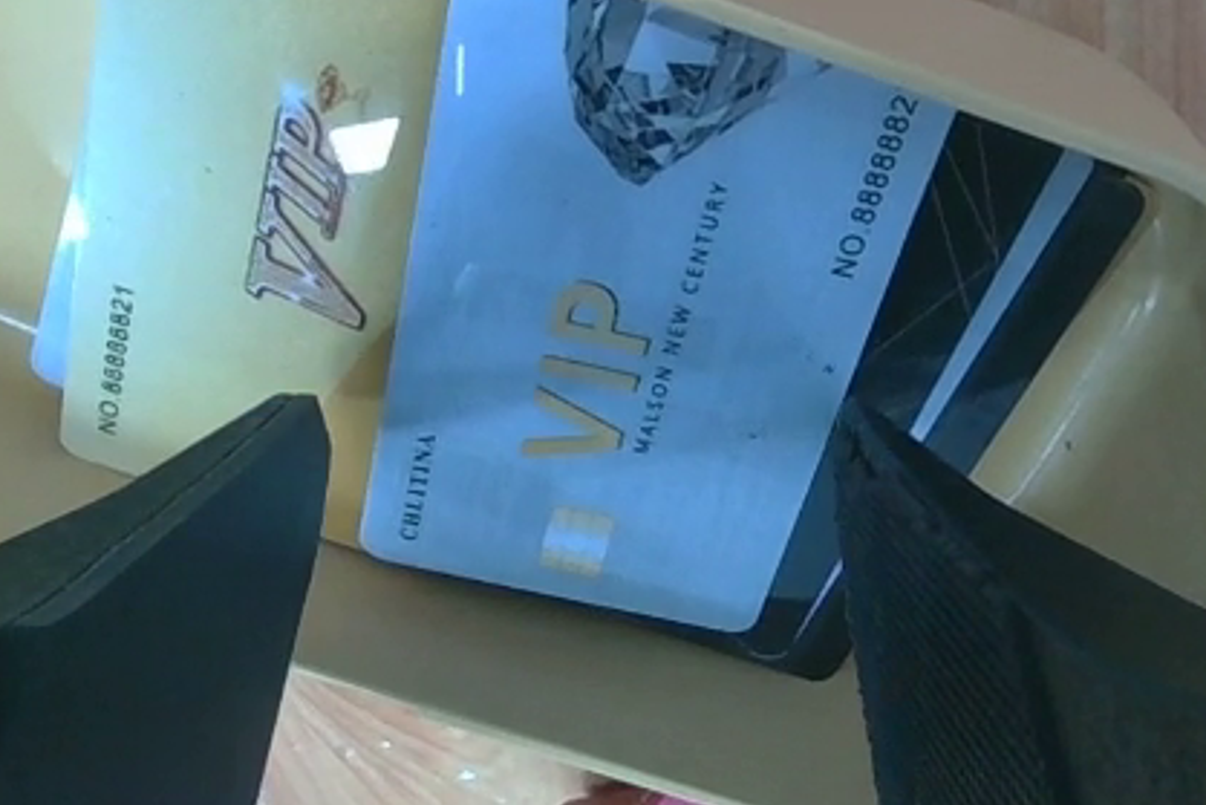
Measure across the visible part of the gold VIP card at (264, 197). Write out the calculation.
Actual size ≈ 4.0 cm
Endpoints: (85, 168), (409, 222)
Apparent size = √((409 − 85)² + (222 − 168)²) = 328 px
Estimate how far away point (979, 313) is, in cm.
14.4
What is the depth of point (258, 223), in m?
0.149
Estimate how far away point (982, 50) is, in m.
0.123
